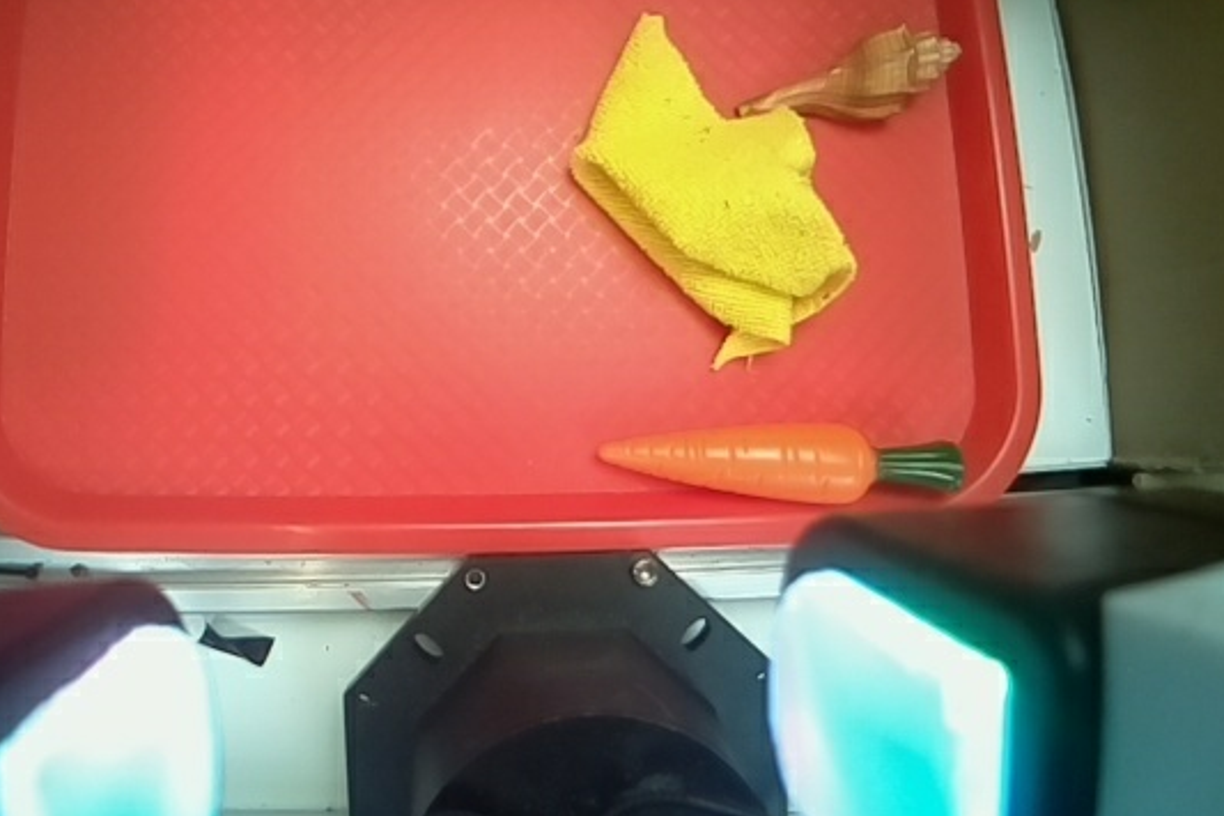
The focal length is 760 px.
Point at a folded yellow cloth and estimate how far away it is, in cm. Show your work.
Pixel: (719, 196)
Edges: (620, 58), (811, 313)
Apparent size = √((811 − 620)² + (313 − 58)²) = 319 px
Real size ≈ 12.4 cm
Distance from the camera = focal length × real size ÷ apparent size = 760 × 12.4 ÷ 319 = 29.5 cm
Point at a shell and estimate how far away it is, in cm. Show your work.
Pixel: (876, 77)
Edges: (840, 62), (871, 121)
Apparent size = √((871 − 840)² + (121 − 62)²) = 67 px
Real size ≈ 2.7 cm
Distance from the camera = focal length × real size ÷ apparent size = 760 × 2.7 ÷ 67 = 30.6 cm
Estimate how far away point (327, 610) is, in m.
0.291
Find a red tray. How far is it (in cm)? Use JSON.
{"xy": [265, 219], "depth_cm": 29.7}
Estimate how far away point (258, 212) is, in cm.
29.8
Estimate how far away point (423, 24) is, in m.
0.305
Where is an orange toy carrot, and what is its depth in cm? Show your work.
Pixel: (770, 460)
Edges: (612, 465), (965, 465)
Apparent size = 965 − 612 = 353 px
Real size ≈ 13.1 cm
Distance from the camera = focal length × real size ÷ apparent size = 760 × 13.1 ÷ 353 = 28.2 cm
